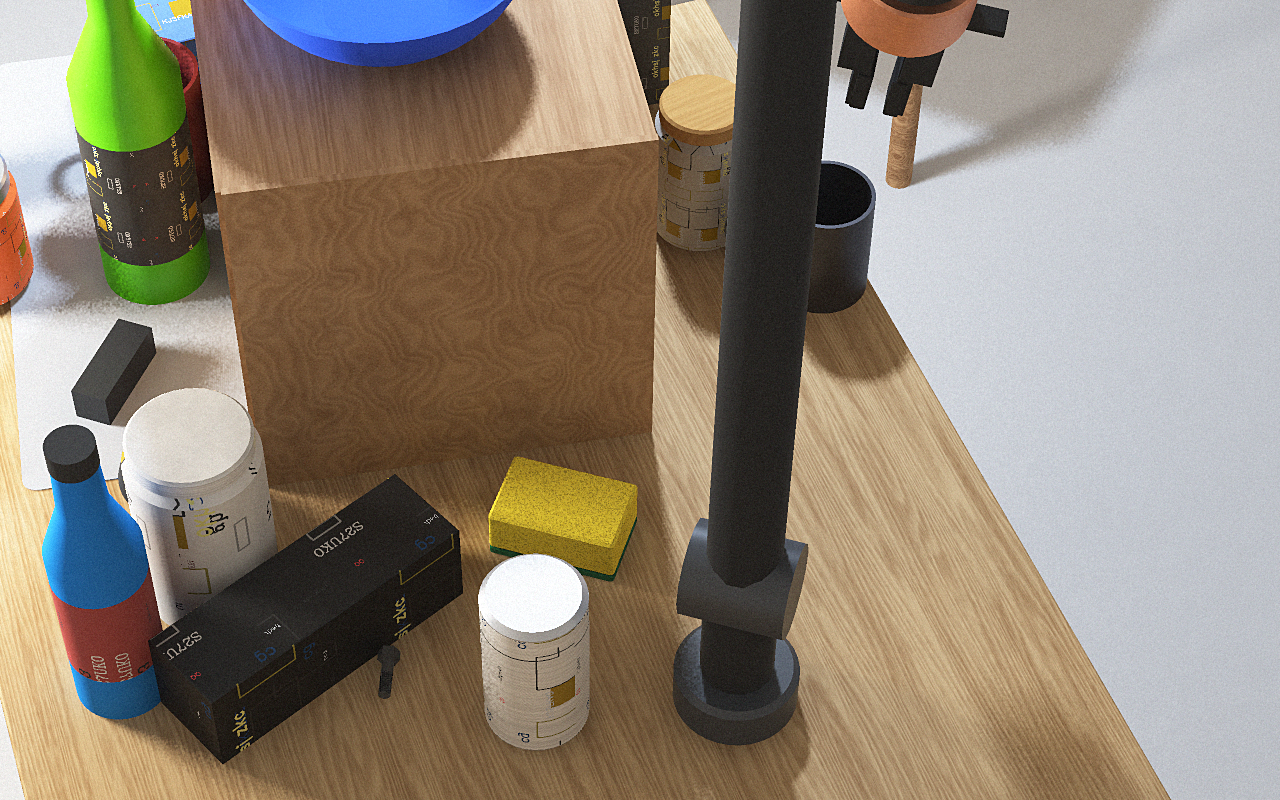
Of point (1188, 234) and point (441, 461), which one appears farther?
point (1188, 234)

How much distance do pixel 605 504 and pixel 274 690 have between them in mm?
251

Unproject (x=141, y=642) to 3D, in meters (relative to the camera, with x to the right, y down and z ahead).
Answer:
(-0.304, 0.148, 1.610)

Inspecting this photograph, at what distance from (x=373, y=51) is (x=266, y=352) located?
0.714 feet

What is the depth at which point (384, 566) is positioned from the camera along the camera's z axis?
5.421 feet

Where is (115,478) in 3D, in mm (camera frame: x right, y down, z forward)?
(-355, 53, 1783)

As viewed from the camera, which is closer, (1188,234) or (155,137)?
(155,137)

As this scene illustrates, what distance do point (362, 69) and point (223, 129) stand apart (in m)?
0.098

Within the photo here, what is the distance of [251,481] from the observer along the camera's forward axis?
161.1 cm

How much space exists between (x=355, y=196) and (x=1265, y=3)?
68.66 inches

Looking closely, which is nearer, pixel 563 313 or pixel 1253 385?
pixel 563 313

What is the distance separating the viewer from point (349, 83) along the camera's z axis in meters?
1.641

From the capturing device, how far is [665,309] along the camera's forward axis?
1.894m

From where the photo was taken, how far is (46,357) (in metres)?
1.855

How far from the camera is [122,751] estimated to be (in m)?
1.639

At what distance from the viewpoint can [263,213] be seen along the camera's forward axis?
159.2cm

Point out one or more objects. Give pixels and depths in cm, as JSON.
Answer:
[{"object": "block", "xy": [113, 372], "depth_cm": 181.1}, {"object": "bottle", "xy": [99, 581], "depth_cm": 155.1}]

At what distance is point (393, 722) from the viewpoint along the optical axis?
65.18 inches
